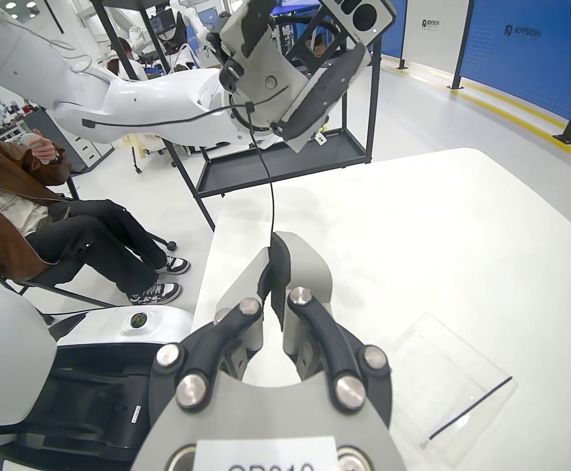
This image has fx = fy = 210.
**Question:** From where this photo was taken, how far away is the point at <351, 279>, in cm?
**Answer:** 30.3cm

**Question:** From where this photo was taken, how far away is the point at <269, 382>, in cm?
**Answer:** 23.9cm

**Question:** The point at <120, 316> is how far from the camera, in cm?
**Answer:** 53.8cm

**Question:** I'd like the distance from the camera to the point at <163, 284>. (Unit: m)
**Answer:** 0.870m

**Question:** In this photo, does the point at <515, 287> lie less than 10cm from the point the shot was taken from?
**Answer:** no

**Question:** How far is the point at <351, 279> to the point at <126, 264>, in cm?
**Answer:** 78.4cm

